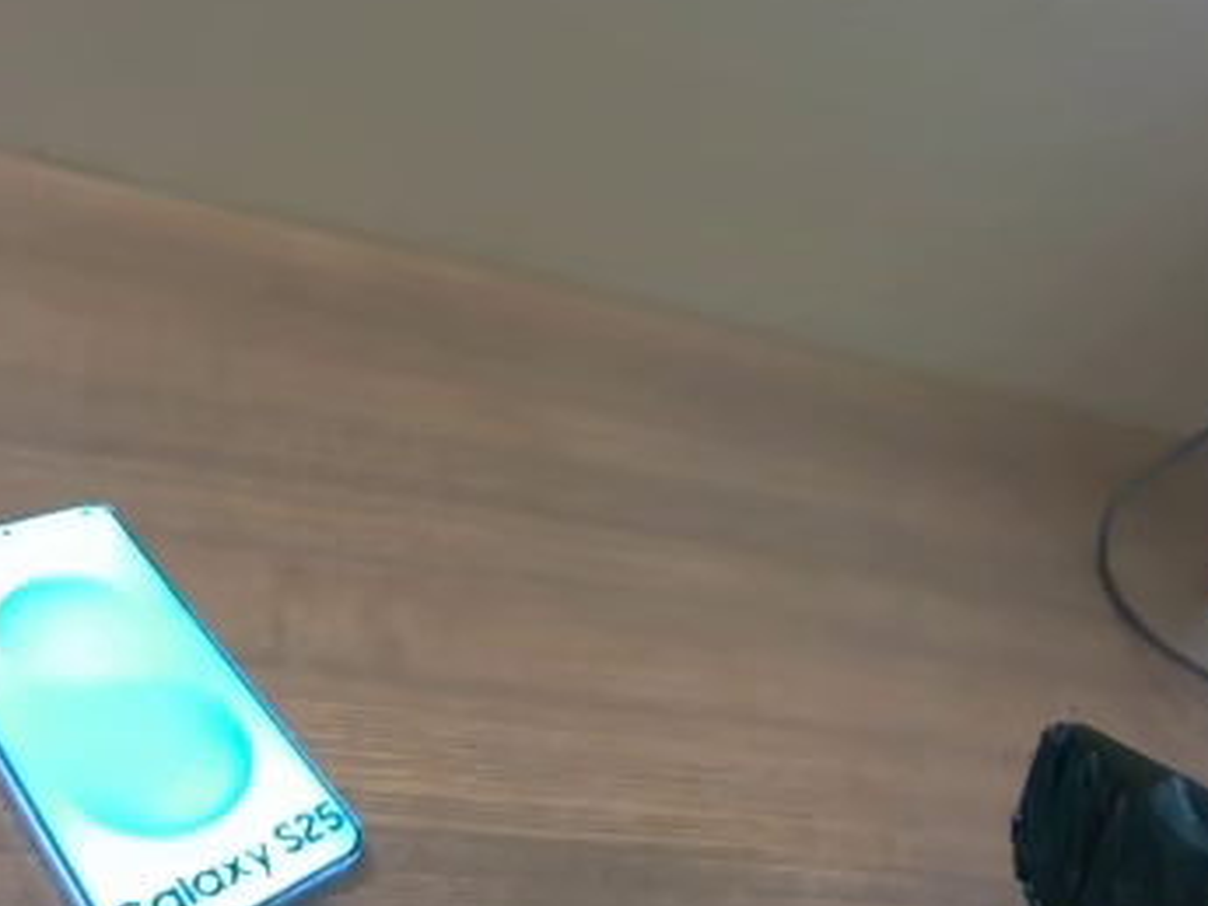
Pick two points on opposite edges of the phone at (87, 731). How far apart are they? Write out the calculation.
Real size ≈ 6.8 cm
Edges: (5, 779), (223, 652)
Size in pixels = √((223 - 5)² + (779 - 652)²) = 252 px
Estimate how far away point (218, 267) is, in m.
0.548
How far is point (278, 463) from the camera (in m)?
0.430
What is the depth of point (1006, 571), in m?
0.554
